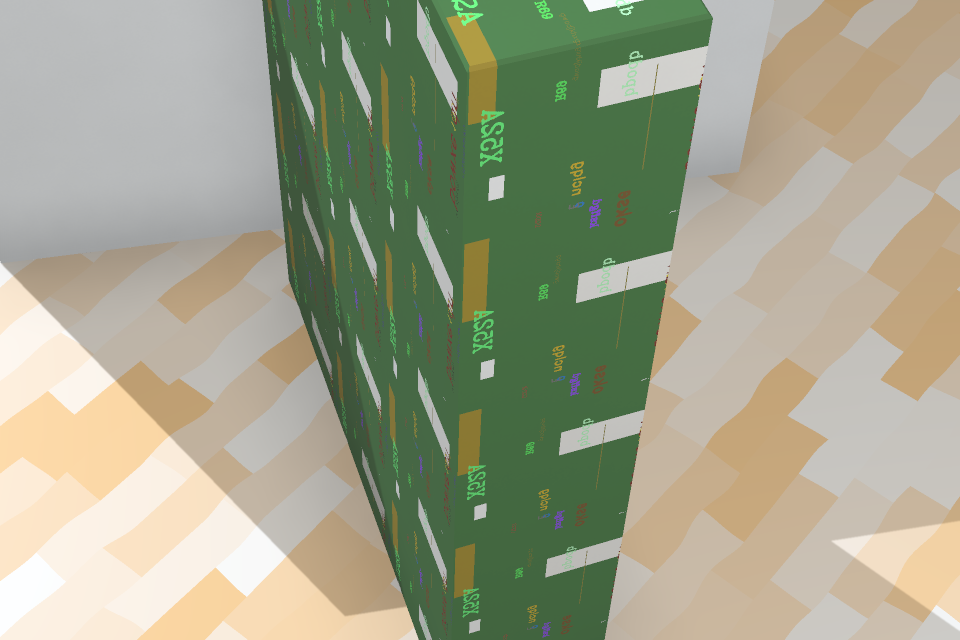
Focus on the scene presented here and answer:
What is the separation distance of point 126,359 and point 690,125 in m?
0.336

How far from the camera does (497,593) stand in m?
0.501

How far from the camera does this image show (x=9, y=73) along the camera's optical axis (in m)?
0.601

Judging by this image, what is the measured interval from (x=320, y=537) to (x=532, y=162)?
0.273 metres

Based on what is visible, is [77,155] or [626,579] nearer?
[626,579]

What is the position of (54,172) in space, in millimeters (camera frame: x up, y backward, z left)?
(55, -642, 158)

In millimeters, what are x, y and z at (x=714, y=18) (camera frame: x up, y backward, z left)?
(113, -644, -88)

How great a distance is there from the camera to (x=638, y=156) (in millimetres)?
370

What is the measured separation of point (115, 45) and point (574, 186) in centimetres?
28.0

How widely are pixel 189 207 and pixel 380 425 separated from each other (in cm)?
17.0

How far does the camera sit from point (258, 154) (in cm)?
65.5

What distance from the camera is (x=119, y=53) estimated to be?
0.603 meters

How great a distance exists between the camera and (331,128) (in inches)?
19.47

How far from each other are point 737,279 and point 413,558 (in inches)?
8.01

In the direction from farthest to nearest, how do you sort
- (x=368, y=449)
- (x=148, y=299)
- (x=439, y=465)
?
(x=148, y=299) > (x=368, y=449) > (x=439, y=465)

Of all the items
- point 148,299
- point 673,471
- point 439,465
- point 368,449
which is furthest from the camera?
point 148,299

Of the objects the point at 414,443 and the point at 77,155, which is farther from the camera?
the point at 77,155

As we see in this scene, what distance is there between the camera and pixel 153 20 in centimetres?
59.4

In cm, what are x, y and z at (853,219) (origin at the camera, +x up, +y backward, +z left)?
(4.1, -70.1, -15.2)

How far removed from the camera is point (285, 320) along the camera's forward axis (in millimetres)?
661

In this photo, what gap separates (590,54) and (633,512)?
29.8cm

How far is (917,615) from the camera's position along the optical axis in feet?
1.931
